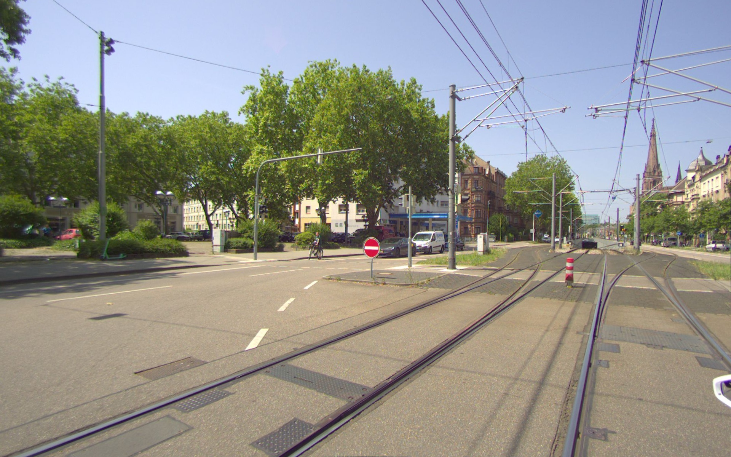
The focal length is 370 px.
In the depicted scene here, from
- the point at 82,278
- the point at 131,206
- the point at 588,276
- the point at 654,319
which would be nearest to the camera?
the point at 654,319

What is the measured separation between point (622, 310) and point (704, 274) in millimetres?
9669

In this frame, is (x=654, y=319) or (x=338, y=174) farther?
(x=338, y=174)

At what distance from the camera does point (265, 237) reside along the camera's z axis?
28.4 m

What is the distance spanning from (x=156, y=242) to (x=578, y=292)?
20796 mm

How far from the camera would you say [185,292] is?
8963 millimetres

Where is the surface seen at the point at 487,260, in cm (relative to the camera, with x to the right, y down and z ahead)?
(585, 137, 1842)

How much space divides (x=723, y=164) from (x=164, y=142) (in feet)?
330

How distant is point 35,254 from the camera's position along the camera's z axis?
18599mm

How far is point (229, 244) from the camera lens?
25.9m

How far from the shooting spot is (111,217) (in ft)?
83.0

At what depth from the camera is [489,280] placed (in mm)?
11314

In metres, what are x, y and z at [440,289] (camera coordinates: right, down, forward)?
(1.81, 1.41, 9.39)

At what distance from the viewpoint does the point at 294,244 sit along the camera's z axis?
33.0 m

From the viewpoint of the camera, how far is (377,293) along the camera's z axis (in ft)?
29.3

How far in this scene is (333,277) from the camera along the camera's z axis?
11.7 metres

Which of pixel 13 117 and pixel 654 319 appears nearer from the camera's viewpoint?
pixel 654 319

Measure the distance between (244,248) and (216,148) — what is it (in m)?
37.8

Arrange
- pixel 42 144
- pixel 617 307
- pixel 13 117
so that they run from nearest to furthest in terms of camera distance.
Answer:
1. pixel 617 307
2. pixel 42 144
3. pixel 13 117

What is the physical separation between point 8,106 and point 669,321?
54095 mm

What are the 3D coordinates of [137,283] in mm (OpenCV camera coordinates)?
(-6605, 1421, 10724)

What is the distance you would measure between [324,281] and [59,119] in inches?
1855
